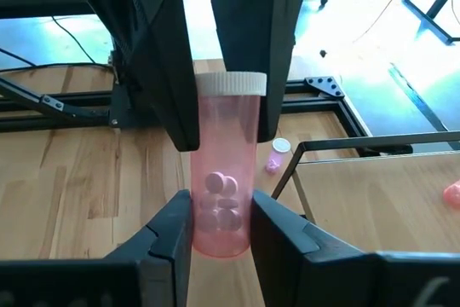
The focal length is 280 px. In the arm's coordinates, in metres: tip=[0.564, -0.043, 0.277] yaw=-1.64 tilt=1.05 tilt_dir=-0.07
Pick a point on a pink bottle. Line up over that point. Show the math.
Pink bottle: at (221, 192)
Where the gripper would land: (221, 200)
Error right in the image ≈ -0.002 m
Error up in the image ≈ -0.006 m, ignoring height (the point only appears above the landing spot because of the viewpoint)
Image right, in the arm's axes = (cos(yaw), sin(yaw)) = (cos(-1.64), sin(-1.64)) = (-0.069, -0.998)
Image up, in the arm's axes = (-sin(yaw), cos(yaw)) = (0.998, -0.069)
Move = error right × image right + error up × image up = -0.002 × (-0.069, -0.998) + (-0.006) × (0.998, -0.069) = (-0.006, 0.002) m
Target = tip + move = (0.564, -0.043) + (-0.006, 0.002) = (0.558, -0.041) m
Distance to move = √((-0.006)² + 0.002²) = 0.006 m
Already lined up (within 0.02 m)? 0.006 < 0.02, so yes
